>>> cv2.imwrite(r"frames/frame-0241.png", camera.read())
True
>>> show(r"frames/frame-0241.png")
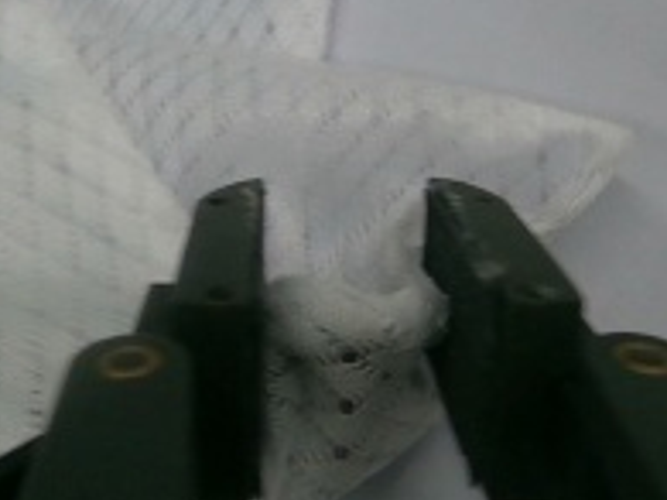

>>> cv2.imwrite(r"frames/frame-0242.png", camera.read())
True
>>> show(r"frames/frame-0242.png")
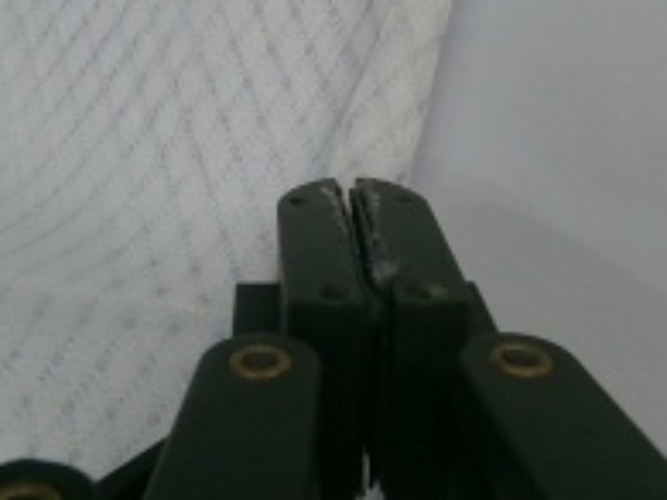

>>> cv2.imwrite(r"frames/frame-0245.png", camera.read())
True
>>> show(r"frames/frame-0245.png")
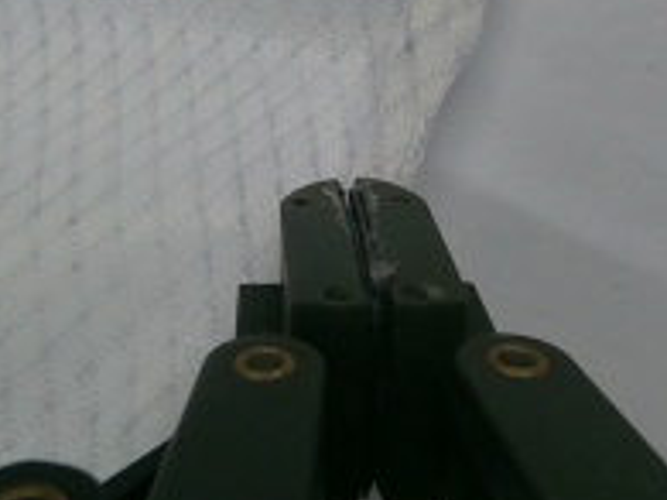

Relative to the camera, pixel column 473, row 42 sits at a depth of 12.6cm.
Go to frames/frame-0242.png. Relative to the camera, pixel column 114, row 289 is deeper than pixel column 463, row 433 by 4.5cm.
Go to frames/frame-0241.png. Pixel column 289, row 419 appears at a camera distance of 8.8cm.
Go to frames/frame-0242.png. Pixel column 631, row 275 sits 11.4cm from the camera.
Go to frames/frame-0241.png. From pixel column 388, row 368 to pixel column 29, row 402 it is 5.2cm.
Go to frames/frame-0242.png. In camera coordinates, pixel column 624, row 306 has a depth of 11.3cm.
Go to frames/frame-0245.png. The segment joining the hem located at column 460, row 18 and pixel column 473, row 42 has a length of 0.5cm.
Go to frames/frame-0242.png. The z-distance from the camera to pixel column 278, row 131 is 12.4cm.
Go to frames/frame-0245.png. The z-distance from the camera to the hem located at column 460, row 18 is 12.8cm.
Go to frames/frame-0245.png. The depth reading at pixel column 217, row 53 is 12.7cm.
